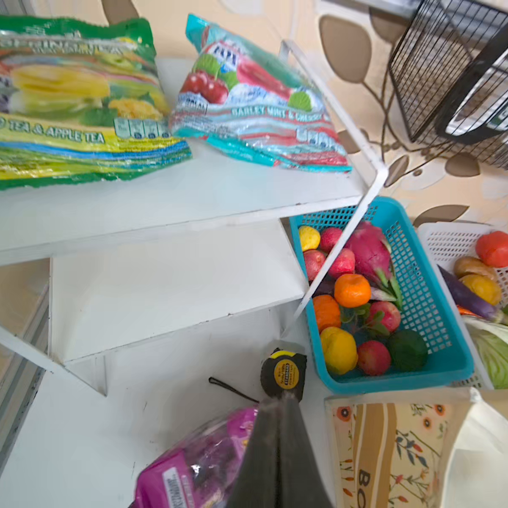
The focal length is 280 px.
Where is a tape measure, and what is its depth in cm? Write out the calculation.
Pixel: (285, 371)
Endpoints: (261, 371), (304, 376)
Apparent size = sqrt((304 - 261)^2 + (376 - 371)^2) = 43 px
Physical size ≈ 7.0 cm
Depth = focal length * physical size / apparent size = 280 * 7.0 / 43 = 45.6 cm
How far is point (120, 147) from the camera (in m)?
0.179
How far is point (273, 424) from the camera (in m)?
0.079
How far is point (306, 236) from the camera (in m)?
0.577
